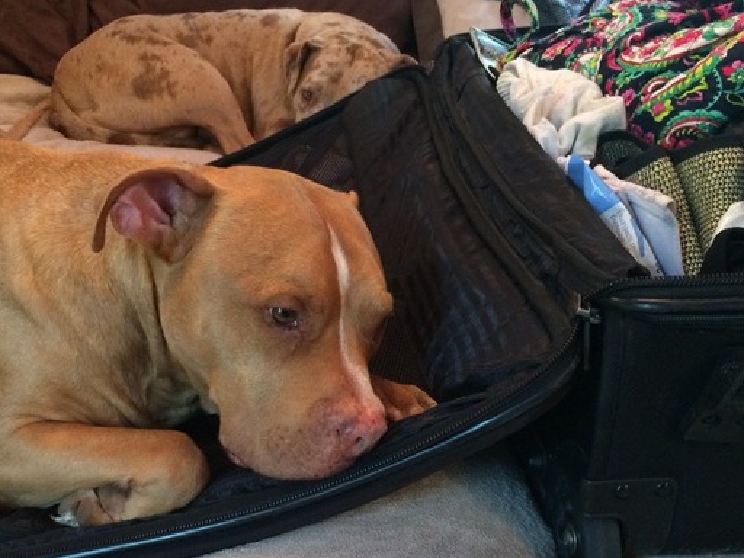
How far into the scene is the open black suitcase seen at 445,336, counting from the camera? 1.053 metres
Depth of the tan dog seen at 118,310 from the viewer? 1.037 metres
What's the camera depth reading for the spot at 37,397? 1.073 metres
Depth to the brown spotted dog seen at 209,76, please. 1.914 metres
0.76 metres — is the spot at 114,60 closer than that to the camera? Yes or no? no
